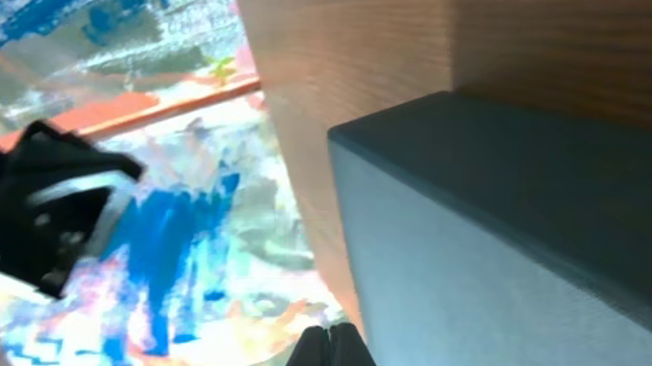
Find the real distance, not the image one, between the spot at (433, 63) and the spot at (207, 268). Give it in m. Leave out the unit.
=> 1.143
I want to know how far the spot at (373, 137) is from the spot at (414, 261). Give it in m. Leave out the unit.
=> 0.068
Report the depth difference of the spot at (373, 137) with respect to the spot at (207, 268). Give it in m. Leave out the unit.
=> -1.079
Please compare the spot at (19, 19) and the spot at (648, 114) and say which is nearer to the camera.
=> spot at (648, 114)
